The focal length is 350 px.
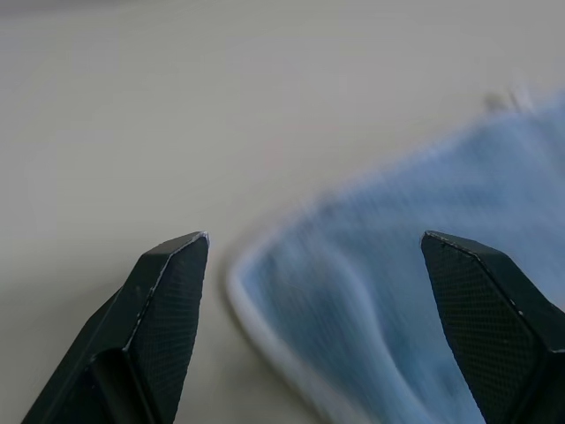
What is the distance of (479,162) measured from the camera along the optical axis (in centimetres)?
20.6

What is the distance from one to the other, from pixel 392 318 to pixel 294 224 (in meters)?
0.060

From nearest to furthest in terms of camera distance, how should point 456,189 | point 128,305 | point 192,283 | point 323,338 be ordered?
point 128,305 → point 192,283 → point 323,338 → point 456,189

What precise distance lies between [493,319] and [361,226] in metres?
0.096

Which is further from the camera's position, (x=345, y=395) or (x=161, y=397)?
(x=345, y=395)

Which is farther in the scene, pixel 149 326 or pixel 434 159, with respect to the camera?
pixel 434 159

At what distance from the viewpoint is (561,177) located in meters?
0.199

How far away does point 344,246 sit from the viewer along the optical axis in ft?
0.505

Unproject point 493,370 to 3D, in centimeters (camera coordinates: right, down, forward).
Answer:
(4.3, 3.2, 6.9)

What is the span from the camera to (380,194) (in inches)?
7.12

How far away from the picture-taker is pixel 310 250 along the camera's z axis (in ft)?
0.505

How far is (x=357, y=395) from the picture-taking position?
0.119m

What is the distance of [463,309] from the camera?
0.081 meters

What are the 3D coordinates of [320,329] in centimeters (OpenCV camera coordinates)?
(1.4, 4.4, 13.2)

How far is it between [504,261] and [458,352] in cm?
2.6

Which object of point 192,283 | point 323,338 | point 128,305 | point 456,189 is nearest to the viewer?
point 128,305

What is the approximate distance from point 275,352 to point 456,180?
14.0cm

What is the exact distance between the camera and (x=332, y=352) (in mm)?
127

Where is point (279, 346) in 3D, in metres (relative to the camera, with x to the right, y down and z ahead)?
(-0.001, 0.049, 0.128)

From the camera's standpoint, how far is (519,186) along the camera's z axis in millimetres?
194

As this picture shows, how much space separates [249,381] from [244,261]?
0.049 meters

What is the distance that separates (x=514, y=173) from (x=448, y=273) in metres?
0.151

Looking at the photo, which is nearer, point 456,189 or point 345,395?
point 345,395
